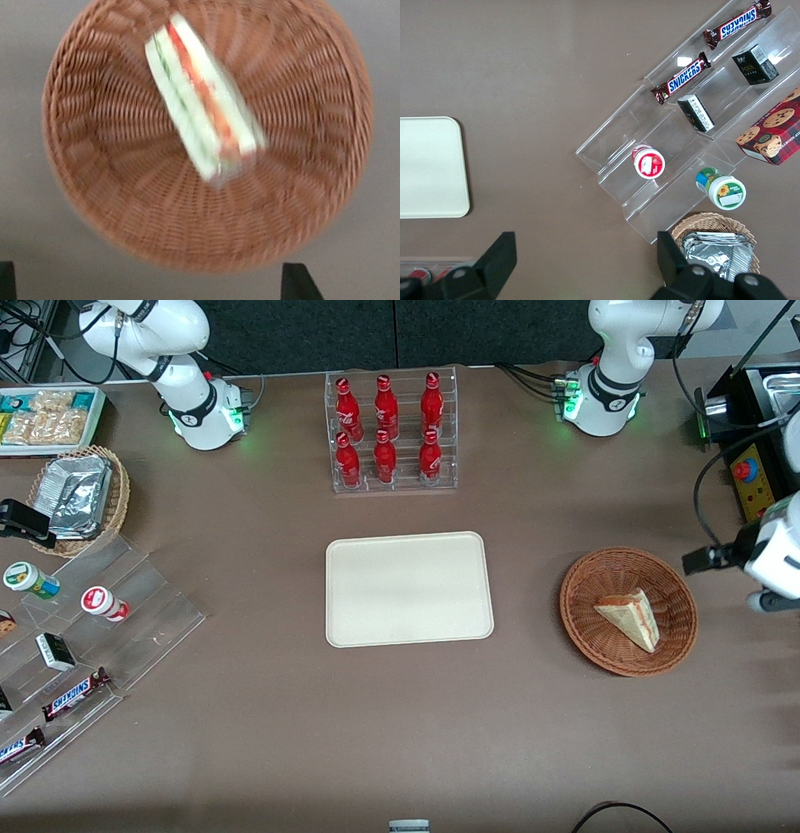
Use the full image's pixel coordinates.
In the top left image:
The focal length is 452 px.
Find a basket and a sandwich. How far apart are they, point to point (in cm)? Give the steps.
Basket: pixel (91, 141), depth ≈ 44.7 cm
Sandwich: pixel (204, 98), depth ≈ 34.6 cm
Offset in the image plane ≈ 11.4 cm
Depth offset = 44.7 - 34.6 = 10.1 cm
Distance = √(offset in the image plane² + depth offset²) = √(11.4² + 10.1²) = 15.2 cm
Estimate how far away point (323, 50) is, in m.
0.393
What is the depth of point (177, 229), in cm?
46.2
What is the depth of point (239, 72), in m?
0.422
